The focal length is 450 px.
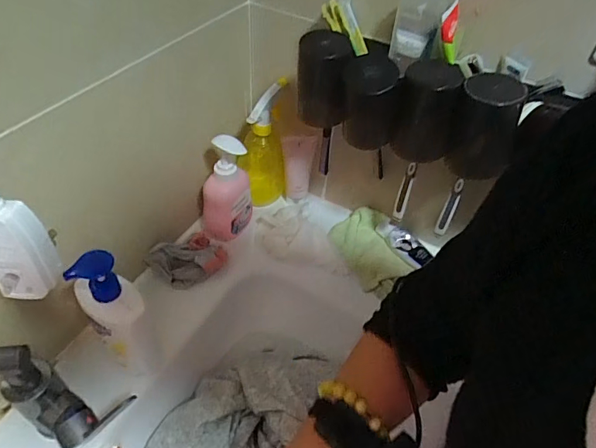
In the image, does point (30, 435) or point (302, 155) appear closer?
point (30, 435)

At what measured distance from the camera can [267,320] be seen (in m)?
0.68

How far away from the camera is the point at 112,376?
57.3 cm

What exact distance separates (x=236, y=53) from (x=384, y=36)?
21.9 centimetres

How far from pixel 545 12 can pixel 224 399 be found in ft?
1.95

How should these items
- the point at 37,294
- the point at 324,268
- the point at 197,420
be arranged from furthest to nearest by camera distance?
1. the point at 324,268
2. the point at 197,420
3. the point at 37,294

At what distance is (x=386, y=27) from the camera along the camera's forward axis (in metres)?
0.57

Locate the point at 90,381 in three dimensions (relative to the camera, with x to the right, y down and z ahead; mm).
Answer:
(-263, 199, 566)

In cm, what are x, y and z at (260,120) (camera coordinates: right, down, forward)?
(-5.6, -15.6, 67.1)

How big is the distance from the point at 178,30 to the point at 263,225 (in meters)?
0.33

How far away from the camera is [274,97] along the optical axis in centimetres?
66.4

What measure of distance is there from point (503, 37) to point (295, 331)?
1.565 ft

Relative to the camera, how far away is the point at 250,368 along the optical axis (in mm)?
645

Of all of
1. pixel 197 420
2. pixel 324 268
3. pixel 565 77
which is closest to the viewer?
pixel 565 77

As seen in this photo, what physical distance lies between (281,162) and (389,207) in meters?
0.21

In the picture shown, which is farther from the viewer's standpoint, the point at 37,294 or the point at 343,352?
the point at 343,352

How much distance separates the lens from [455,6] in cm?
49.5

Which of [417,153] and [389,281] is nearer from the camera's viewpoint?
[417,153]

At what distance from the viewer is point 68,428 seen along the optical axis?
467mm

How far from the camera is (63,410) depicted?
479mm

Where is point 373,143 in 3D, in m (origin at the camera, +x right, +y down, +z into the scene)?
(0.094, -0.100, 0.555)

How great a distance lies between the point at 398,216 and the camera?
0.66 metres

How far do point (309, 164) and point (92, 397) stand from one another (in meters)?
0.46
